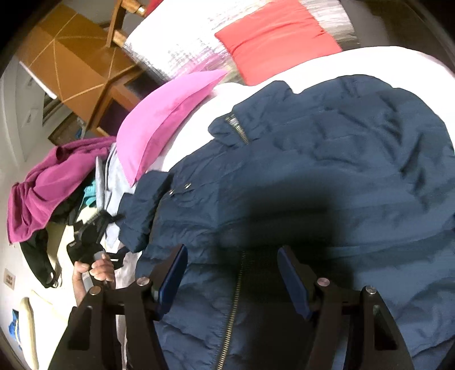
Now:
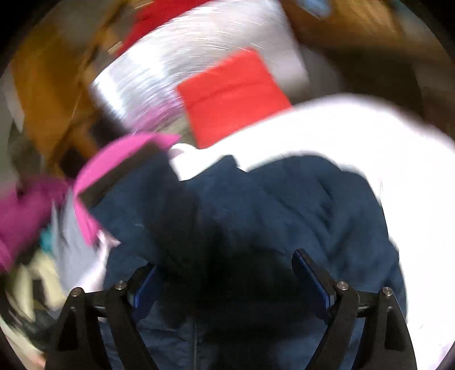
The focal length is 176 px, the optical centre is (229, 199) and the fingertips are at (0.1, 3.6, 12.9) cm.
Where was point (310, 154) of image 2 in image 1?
[364, 75]
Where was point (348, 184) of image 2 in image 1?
[410, 98]
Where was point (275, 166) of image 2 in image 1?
[332, 83]
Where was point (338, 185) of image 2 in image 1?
[401, 99]
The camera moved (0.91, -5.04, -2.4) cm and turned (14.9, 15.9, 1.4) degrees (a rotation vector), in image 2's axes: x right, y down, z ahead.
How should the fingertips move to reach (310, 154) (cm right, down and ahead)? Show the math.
Match in image 1: (364, 75)
Lens distortion: too large to triangulate
Estimated depth: about 21.7 cm
Right of the camera: about 11.1 cm
Down from the camera: about -6.2 cm
Offset = (right, down, depth) - fingertips = (11.1, -6.2, 21.7) - (0.1, 3.6, 12.9) = (11.0, -9.8, 8.8) cm
Between the fingers? no
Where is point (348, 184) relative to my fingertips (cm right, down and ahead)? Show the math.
Match in image 1: (410, 98)
Lens distortion: too large to triangulate
Estimated depth: about 16.0 cm
Right of the camera: about 13.1 cm
Down from the camera: about -1.7 cm
Offset = (right, down, depth) - fingertips = (13.1, -1.7, 16.0) - (0.1, 3.6, 12.9) = (13.0, -5.3, 3.1) cm
Between the fingers? no
